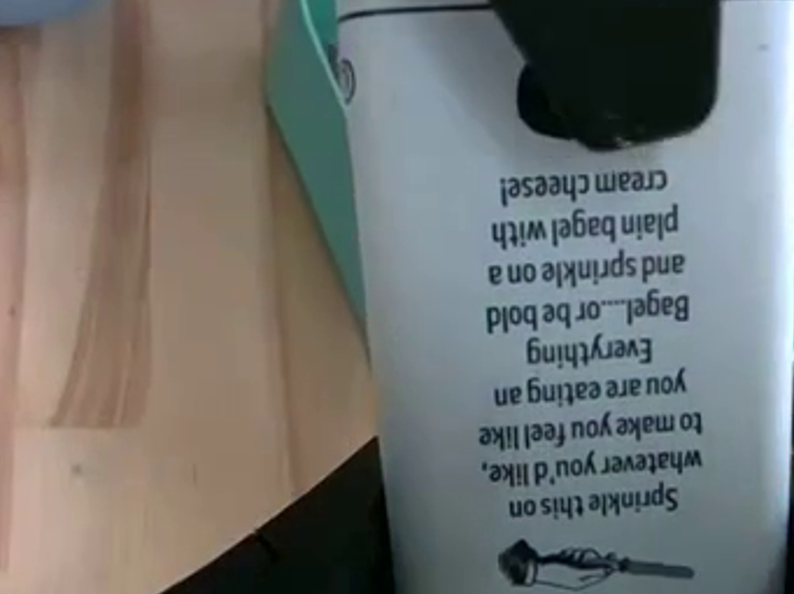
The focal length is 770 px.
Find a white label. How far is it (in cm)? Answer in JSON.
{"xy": [578, 271], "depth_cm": 7.0}
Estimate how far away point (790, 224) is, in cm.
7.1
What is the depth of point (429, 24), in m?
0.06
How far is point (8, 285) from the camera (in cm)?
28.0
